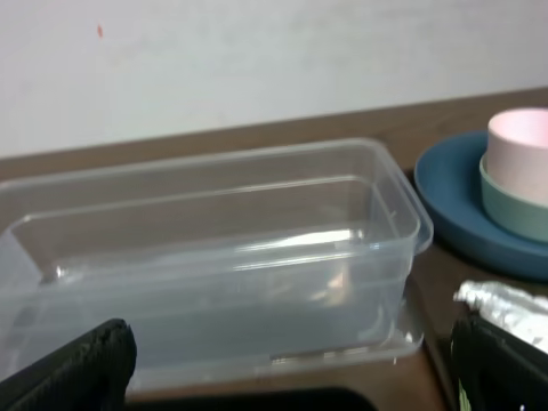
Input: Which half of the picture would contain the pink cup, left or right, after a flip that keeps the top and bottom edges where they are?
A: right B: left
Output: B
Input: With pixel x increasing to the right, is the pink cup's x-coordinate minus the image centre's x positive or negative?
A: positive B: negative
Output: A
